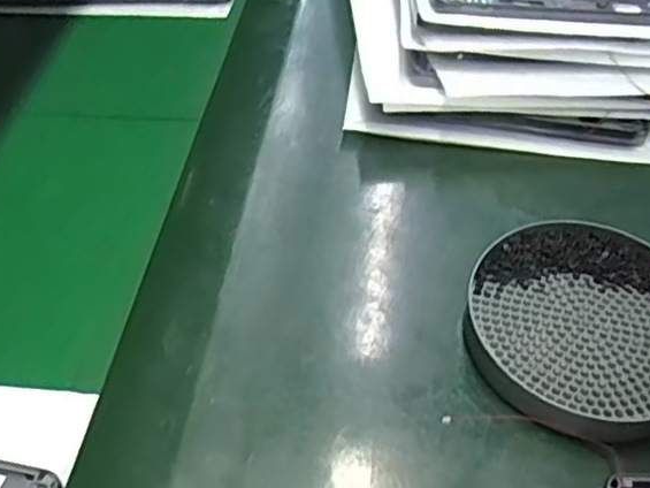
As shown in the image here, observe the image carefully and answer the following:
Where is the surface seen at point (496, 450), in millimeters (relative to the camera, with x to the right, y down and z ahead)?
(74, 88, 303)

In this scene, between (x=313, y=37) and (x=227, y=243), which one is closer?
(x=227, y=243)

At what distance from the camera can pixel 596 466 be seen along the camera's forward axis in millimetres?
298

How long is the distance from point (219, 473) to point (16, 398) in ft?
0.332

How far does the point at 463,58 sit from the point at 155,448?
0.918 feet

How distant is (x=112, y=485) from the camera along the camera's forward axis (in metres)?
0.290

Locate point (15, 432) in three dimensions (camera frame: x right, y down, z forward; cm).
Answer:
(-13.0, 7.9, 30.9)

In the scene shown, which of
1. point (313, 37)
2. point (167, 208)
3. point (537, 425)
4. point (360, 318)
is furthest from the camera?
point (313, 37)

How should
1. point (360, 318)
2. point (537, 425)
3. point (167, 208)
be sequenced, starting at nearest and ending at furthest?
point (537, 425) < point (360, 318) < point (167, 208)

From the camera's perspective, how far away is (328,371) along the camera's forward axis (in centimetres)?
32.9

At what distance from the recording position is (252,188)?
15.86 inches

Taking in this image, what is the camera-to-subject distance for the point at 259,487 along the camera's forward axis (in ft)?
0.945

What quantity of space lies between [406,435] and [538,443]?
57 millimetres

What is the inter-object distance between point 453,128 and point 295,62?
12.5 cm

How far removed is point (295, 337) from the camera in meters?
0.342

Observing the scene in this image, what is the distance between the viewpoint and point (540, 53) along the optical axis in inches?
16.79

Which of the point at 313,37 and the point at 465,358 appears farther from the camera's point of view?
the point at 313,37

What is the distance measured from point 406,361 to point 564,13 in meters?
0.242

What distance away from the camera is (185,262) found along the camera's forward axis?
372 millimetres

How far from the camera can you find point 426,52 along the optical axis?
42.8 centimetres

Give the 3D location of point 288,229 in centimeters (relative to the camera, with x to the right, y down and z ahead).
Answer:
(-1.9, -0.8, 38.5)

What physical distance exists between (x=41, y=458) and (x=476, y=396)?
18.7 cm

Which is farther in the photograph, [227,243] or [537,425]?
[227,243]
